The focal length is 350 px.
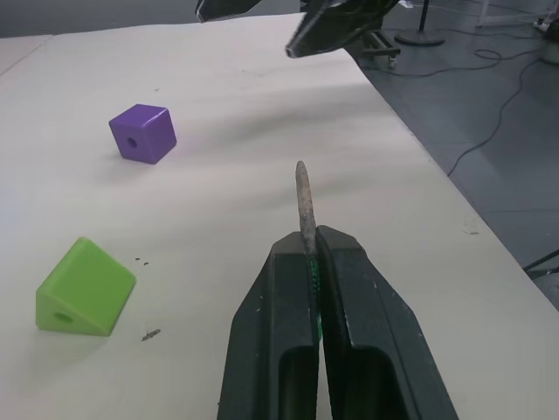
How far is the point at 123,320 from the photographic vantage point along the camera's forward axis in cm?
14.4

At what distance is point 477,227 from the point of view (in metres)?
0.17

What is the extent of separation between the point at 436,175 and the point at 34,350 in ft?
0.72

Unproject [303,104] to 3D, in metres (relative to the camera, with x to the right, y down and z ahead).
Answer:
(0.020, -0.088, 0.291)

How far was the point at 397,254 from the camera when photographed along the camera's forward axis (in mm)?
163

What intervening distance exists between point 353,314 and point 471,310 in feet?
0.33

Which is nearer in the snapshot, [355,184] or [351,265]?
[351,265]

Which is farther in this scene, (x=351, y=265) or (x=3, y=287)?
(x=3, y=287)

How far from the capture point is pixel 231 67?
361 millimetres

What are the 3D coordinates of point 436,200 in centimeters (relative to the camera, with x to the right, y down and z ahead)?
(8.7, -0.5, 19.1)

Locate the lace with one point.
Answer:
(304, 203)

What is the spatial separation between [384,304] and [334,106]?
0.24 metres

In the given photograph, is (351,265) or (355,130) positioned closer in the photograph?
(351,265)

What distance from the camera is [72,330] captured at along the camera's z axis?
0.455 feet

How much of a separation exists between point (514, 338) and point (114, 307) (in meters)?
0.16

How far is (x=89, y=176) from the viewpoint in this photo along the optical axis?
0.23 meters

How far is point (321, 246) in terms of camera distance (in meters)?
0.09

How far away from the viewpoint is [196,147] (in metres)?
0.25
